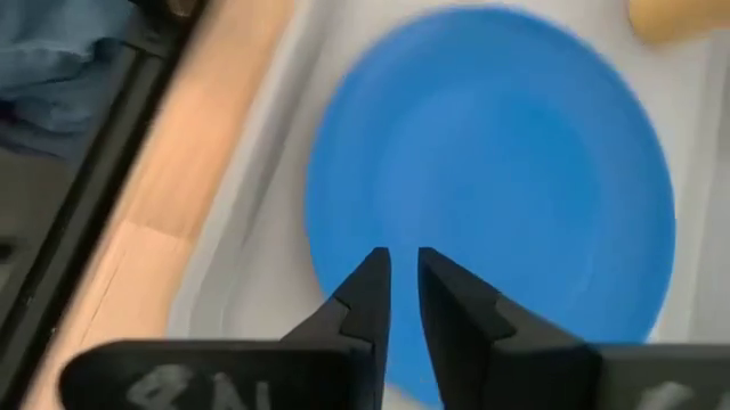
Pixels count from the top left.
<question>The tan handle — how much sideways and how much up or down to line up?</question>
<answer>Right by 8.5 in, up by 3.5 in.</answer>
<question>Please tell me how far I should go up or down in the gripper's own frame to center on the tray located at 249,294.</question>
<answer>Down by 2.8 in.</answer>
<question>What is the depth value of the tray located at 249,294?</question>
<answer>Roughly 8.6 in.</answer>
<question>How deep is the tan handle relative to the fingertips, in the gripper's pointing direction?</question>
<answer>Roughly 8.3 in.</answer>
